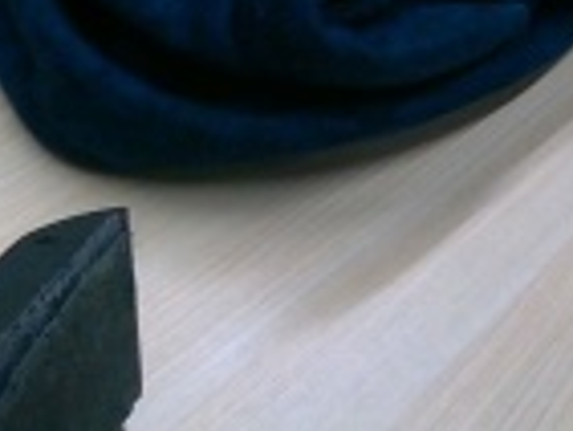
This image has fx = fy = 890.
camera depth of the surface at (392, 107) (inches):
7.9
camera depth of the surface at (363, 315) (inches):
7.4
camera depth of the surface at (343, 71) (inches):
6.9
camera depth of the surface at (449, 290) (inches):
7.6
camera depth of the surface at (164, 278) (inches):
7.5
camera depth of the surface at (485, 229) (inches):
8.1
